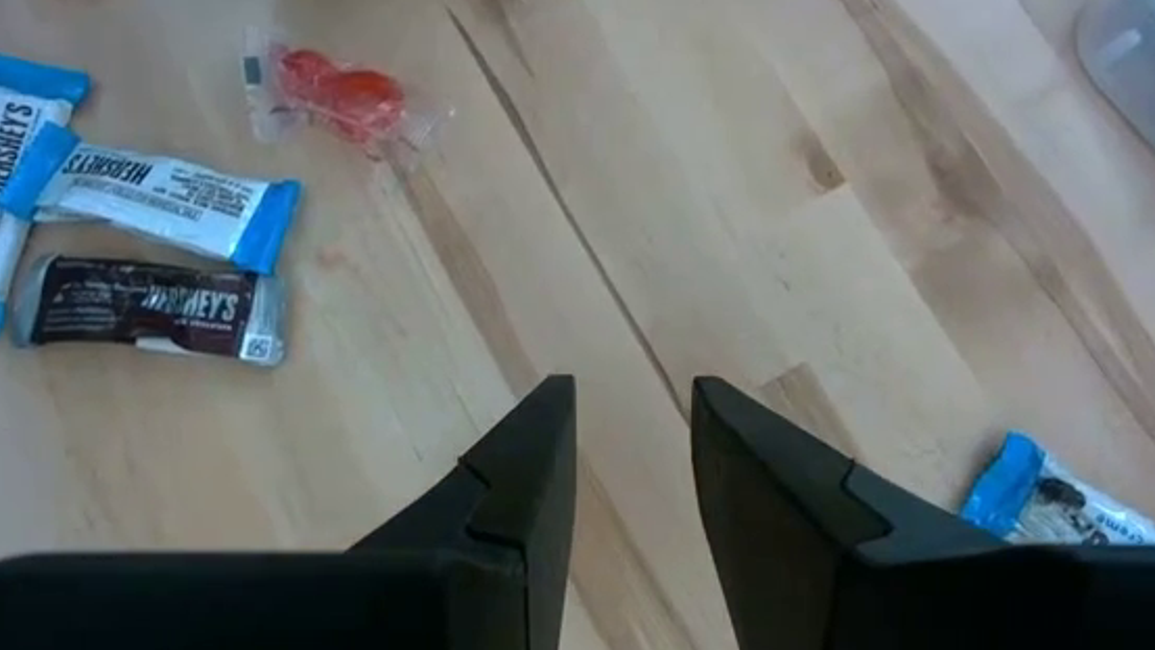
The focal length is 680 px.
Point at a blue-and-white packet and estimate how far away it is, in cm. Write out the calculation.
Location: (216, 212)
Endpoints: (18, 168), (287, 230)
Size in the image = √((287 - 18)² + (230 - 168)²) = 276 px
Real size ≈ 9.2 cm
Depth = focal length · real size / size in the image = 680 · 9.2 / 276 = 22.7 cm
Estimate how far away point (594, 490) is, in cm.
21.1
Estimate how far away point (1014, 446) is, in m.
0.205
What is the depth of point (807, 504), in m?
0.067
